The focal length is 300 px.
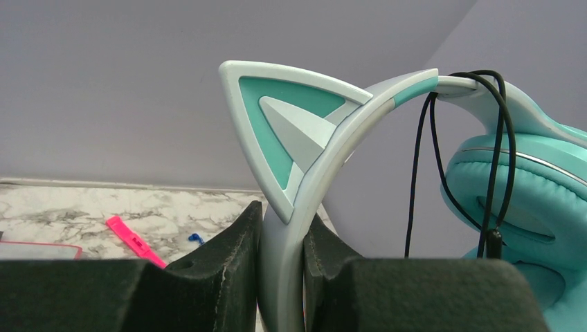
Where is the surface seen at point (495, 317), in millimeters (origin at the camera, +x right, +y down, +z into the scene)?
(20, 15, 30)

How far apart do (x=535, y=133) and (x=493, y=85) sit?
0.043m

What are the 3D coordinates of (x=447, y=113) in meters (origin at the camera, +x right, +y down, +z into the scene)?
(0.373, -0.137, 0.734)

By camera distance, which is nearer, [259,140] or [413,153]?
[259,140]

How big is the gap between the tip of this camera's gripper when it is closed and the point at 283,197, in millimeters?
48

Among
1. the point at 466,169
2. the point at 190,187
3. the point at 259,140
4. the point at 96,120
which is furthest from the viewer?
the point at 190,187

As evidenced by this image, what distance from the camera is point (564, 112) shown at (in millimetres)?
554

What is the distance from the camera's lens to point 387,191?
2.845 ft

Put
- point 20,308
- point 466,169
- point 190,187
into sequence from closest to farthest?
point 20,308 → point 466,169 → point 190,187

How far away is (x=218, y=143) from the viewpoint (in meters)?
0.727

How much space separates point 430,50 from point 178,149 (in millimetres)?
661

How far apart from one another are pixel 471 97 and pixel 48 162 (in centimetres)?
74.6

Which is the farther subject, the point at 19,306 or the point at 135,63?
the point at 135,63

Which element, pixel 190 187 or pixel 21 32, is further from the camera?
pixel 190 187

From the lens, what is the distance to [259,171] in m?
0.101

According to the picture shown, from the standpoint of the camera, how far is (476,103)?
0.146m

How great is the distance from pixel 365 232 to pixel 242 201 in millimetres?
385

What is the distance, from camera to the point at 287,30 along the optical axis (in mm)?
565

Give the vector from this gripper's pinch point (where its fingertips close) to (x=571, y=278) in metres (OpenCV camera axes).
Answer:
(0.160, 0.042, 0.015)

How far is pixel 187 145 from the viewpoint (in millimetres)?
697

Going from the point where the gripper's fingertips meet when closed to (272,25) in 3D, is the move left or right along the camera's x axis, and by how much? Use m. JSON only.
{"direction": "left", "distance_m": 0.037}

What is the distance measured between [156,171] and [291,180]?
70.4 centimetres

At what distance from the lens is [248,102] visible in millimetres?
101

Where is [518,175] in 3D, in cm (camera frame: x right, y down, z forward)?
(11.0, 0.3, 14.8)

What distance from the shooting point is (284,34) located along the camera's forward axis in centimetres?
57.0

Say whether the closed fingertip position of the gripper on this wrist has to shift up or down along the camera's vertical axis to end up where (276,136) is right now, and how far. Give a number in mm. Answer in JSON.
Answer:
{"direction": "up", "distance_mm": 30}

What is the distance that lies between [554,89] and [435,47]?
275 millimetres
